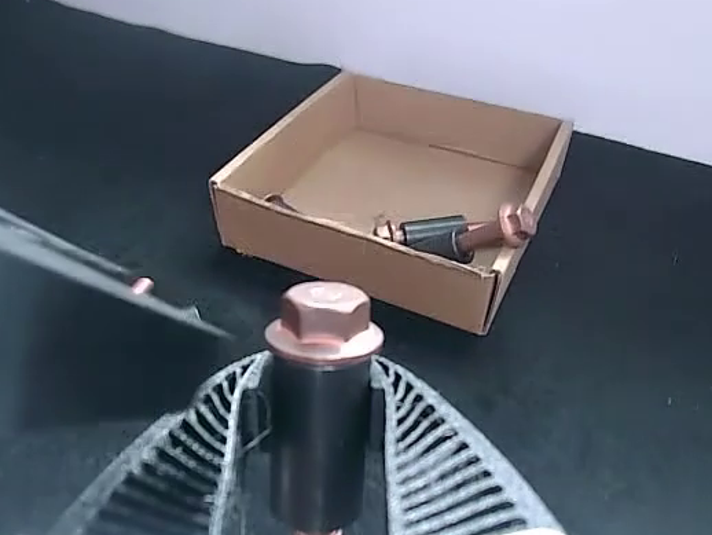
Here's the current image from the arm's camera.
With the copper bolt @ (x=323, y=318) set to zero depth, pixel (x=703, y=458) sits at 132 mm.
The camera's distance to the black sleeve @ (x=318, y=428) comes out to 113 mm.
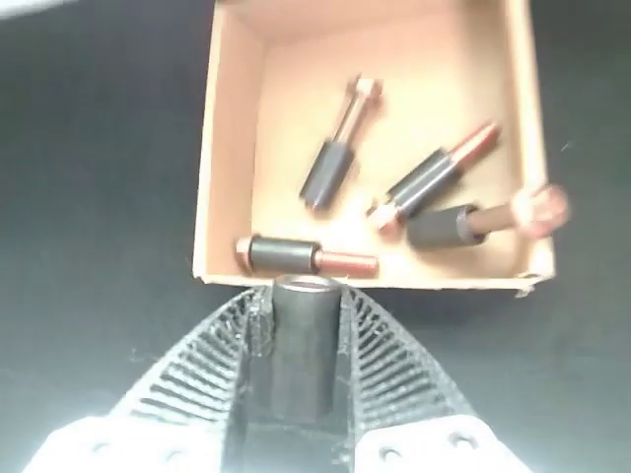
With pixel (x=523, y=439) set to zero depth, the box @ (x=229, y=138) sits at 45 mm.
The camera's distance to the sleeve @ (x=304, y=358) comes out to 120 mm.
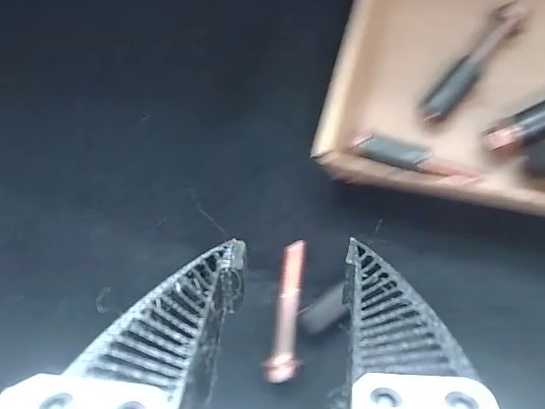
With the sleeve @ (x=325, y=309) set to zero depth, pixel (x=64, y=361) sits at 59 mm.
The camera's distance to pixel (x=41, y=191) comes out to 353 mm.
